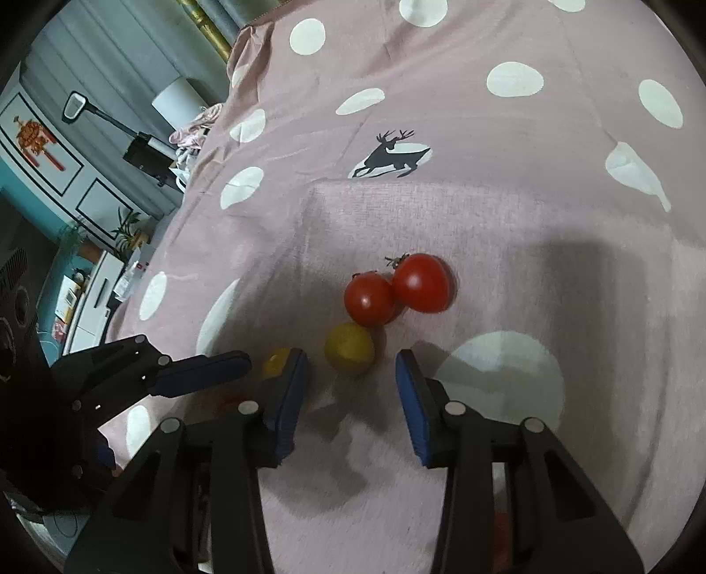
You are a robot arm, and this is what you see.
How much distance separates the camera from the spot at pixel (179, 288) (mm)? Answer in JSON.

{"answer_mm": 257}

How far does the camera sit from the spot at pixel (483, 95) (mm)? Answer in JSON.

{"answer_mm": 203}

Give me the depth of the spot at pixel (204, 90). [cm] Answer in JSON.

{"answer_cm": 74.6}

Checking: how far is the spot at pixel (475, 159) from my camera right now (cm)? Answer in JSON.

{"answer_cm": 16.4}

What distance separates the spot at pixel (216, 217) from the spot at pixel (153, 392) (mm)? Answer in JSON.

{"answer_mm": 239}

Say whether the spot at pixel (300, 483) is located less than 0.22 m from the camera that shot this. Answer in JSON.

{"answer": true}

